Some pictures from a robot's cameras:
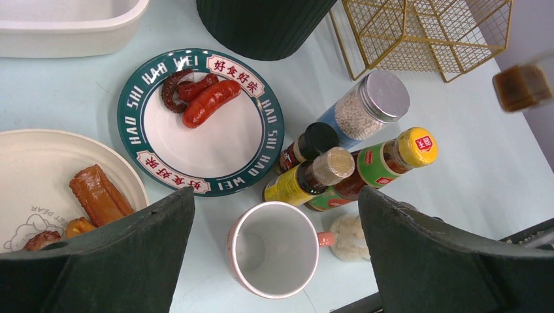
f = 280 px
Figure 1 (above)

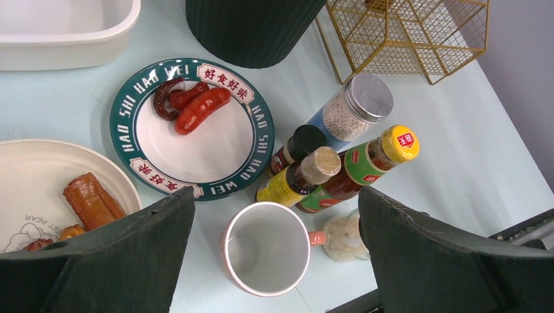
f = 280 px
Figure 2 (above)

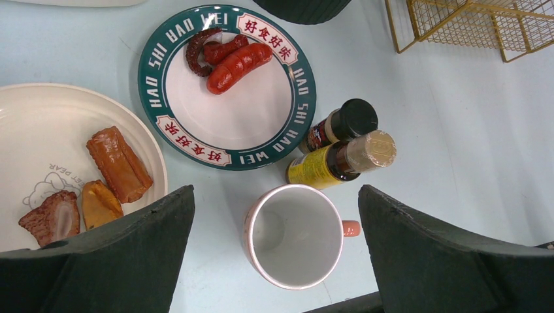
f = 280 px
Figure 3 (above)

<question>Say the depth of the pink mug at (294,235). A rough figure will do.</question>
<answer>293 millimetres</answer>
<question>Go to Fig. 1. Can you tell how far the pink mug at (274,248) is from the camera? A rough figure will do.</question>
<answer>311 millimetres</answer>
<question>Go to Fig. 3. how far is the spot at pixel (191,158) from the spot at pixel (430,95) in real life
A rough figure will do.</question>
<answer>377 millimetres</answer>
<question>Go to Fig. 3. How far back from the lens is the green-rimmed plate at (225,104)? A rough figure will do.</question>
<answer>327 millimetres</answer>
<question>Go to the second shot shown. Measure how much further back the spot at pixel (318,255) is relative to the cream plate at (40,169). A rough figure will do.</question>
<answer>89 millimetres</answer>
